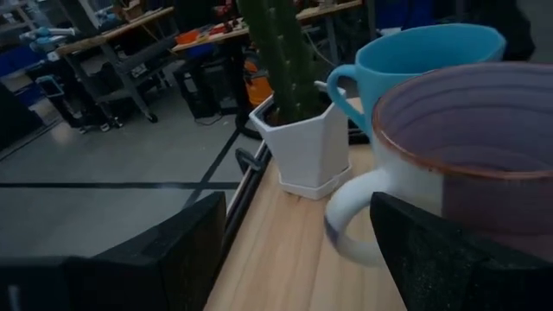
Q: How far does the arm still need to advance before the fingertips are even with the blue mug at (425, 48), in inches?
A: Approximately 5.1 inches.
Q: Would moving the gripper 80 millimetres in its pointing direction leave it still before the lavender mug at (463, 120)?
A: no
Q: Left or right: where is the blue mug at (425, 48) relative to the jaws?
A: Confirmed: right.
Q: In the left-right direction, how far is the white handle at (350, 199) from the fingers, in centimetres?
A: Close to 2.0 centimetres to the right.
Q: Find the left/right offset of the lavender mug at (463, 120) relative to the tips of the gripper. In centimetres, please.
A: Best guess: 8.6 centimetres to the right.
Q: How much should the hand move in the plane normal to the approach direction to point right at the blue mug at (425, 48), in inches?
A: Move the gripper 4.0 inches to the right and 2.4 inches up.
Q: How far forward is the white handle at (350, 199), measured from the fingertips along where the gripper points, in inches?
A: Around 0.4 inches to go.
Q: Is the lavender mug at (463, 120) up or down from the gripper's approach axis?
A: You'd move up.
